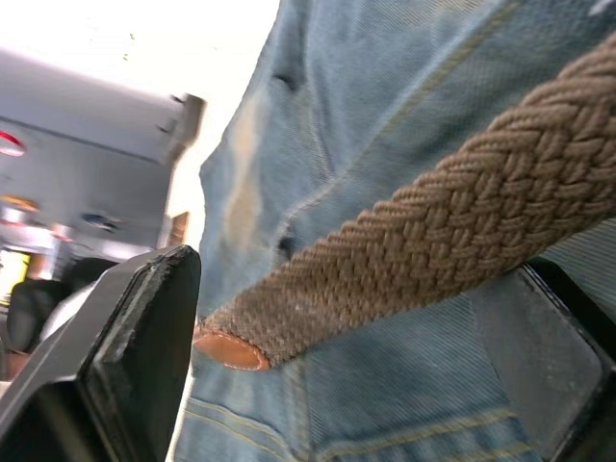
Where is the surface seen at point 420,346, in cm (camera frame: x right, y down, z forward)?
(3.6, 3.9, 12.3)

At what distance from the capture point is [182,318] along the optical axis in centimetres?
8.3

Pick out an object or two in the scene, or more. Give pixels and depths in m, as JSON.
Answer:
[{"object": "belt", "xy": [433, 251], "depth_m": 0.079}]

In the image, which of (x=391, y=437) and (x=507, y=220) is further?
(x=391, y=437)

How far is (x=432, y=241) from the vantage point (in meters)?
0.078

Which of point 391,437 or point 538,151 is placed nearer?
point 538,151

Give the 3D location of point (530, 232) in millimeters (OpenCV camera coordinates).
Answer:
(43, 1, 72)

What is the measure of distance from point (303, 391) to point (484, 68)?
14.1 centimetres

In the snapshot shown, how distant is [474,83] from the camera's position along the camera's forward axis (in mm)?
118

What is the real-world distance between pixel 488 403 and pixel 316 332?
0.053 m

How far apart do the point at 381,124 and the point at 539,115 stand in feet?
0.307

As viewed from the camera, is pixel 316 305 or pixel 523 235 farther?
pixel 316 305

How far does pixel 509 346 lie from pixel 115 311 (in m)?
0.077

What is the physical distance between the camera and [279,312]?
0.124 m

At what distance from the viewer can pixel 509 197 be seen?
68 mm

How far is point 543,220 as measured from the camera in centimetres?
7.0

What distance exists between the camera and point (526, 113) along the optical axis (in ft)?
0.212

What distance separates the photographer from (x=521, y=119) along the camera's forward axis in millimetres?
65
